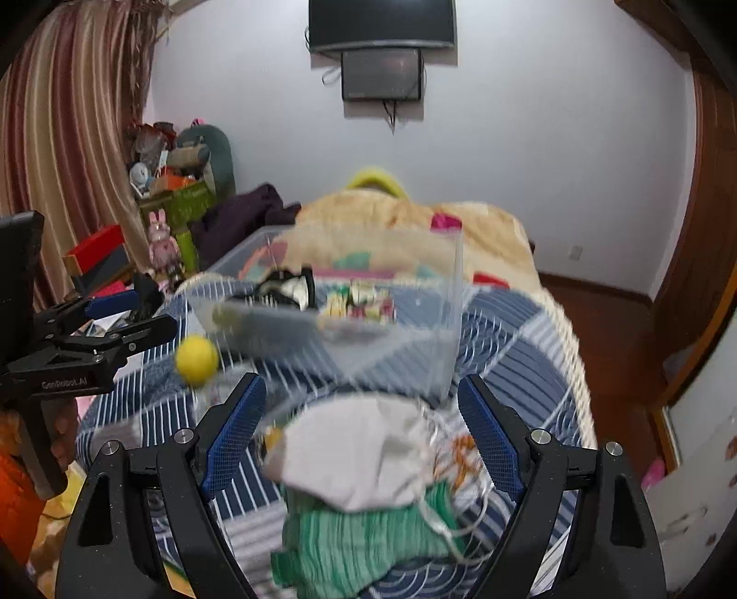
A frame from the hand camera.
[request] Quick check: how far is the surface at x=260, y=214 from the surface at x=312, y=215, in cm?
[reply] That's roughly 15.5 cm.
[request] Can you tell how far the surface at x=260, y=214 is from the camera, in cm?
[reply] 72.9 cm, roughly.
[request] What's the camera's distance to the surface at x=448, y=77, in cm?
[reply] Around 101.7 cm.
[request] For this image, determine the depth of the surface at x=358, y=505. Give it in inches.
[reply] I'd say 4.7 in.
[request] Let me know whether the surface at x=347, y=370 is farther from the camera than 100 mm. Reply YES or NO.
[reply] YES
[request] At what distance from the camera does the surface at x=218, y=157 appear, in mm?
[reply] About 1385 mm.
